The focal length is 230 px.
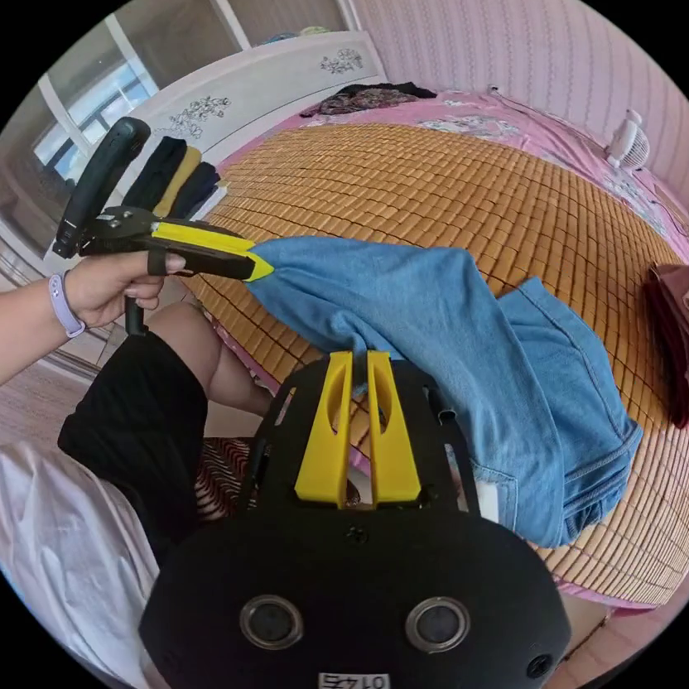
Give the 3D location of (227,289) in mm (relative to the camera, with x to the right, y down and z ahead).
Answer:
(-206, -97, 375)

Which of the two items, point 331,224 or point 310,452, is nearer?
point 310,452

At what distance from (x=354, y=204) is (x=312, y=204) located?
0.089 m

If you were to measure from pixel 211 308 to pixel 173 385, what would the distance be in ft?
0.487

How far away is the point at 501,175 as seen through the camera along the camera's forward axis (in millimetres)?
344

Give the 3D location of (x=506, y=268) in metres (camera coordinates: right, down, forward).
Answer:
(0.216, -0.104, 0.257)

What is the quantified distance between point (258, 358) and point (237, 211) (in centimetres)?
43.0

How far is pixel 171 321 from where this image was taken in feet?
1.139

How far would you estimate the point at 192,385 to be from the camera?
34.2 centimetres

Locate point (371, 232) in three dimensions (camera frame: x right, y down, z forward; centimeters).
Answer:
(4.1, -17.8, 34.4)

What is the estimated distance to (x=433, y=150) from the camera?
0.435m

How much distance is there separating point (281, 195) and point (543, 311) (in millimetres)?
550

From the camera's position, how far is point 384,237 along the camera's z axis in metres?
0.332

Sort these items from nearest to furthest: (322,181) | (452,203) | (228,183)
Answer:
(452,203), (322,181), (228,183)

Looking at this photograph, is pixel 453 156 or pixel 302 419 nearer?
pixel 302 419

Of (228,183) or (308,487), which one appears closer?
(308,487)

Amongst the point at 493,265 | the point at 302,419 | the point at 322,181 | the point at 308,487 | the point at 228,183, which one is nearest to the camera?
the point at 308,487

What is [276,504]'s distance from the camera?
0.175 ft

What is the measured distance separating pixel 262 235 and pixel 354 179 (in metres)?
0.230

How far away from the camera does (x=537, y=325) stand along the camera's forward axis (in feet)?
0.663

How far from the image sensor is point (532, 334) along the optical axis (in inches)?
7.79

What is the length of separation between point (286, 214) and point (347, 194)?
0.417ft

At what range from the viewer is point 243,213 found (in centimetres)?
48.1
